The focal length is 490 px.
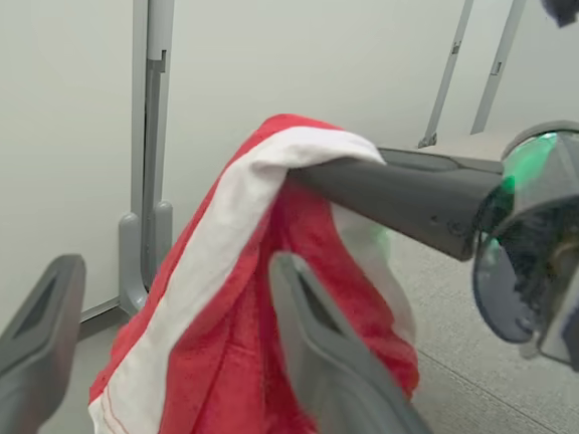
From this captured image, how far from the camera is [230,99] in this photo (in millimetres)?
893

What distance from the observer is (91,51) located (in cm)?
63.2

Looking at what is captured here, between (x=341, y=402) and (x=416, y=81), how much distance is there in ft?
4.900

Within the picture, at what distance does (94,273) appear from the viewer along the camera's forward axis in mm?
771

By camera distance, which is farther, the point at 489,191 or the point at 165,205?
the point at 165,205

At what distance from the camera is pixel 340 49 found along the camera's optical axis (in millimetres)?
1111

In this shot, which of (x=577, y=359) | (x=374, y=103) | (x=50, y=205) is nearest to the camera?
(x=577, y=359)

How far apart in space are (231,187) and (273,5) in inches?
32.05

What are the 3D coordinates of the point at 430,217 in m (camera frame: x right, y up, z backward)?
(0.040, 0.000, -0.152)

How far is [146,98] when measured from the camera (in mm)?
741

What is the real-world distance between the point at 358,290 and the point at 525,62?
4.916 feet

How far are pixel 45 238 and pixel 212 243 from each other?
0.609 meters

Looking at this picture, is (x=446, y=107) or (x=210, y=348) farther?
(x=446, y=107)

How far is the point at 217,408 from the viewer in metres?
0.167

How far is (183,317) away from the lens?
16.2 centimetres

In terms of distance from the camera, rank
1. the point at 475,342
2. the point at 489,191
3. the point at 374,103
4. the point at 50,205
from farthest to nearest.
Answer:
the point at 374,103
the point at 50,205
the point at 475,342
the point at 489,191

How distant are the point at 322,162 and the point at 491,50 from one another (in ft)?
4.990

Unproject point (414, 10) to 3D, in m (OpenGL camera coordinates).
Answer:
(0.299, 0.507, -1.296)

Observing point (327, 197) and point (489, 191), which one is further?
point (327, 197)

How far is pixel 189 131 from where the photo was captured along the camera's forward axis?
0.839 metres

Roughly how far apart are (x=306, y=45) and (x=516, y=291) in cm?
93.9

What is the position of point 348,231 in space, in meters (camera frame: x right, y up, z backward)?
(0.019, -0.005, -0.171)

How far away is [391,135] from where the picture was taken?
1480 mm
